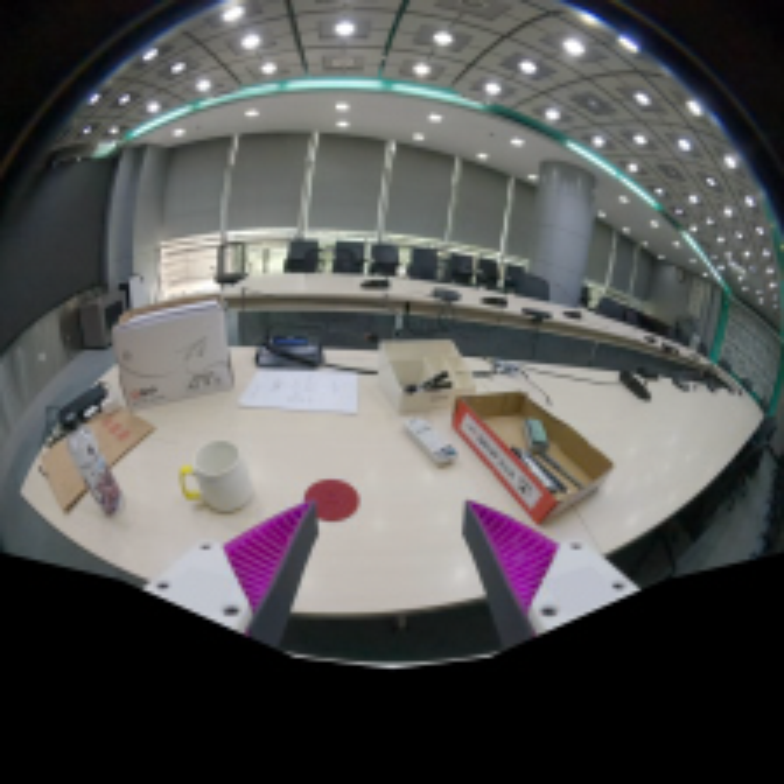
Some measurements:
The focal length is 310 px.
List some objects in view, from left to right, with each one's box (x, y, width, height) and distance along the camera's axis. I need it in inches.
- white box: [112, 298, 122, 112], 22.6 in
- white mug: [178, 441, 74, 70], 14.8 in
- white paper sheet: [238, 371, 119, 42], 29.6 in
- black office chair: [284, 238, 34, 35], 157.3 in
- red round coaster: [304, 480, 56, 42], 18.6 in
- black office chair: [332, 242, 32, 31], 151.2 in
- black office chair: [368, 245, 31, 31], 191.3 in
- beige open box: [378, 340, 98, 73], 30.9 in
- white remote control: [406, 416, 52, 50], 24.8 in
- black office chair: [406, 248, 32, 32], 198.5 in
- black office chair: [448, 252, 24, 35], 206.9 in
- beige open box: [452, 392, 160, 130], 29.1 in
- black office chair: [476, 259, 24, 31], 225.7 in
- black office chair: [504, 262, 21, 32], 230.2 in
- black office chair: [518, 273, 32, 28], 139.9 in
- black office chair: [595, 298, 28, 24], 132.7 in

